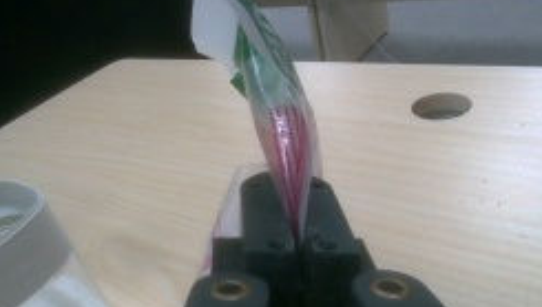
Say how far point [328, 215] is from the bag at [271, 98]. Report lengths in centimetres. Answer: 3.3 cm
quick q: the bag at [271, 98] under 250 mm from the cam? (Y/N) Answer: Y
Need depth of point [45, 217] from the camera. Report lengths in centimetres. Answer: 24.2 cm
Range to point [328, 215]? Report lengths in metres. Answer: 0.093 m
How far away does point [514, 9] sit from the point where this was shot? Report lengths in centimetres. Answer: 226.6 cm
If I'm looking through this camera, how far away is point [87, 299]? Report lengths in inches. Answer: 10.8 in
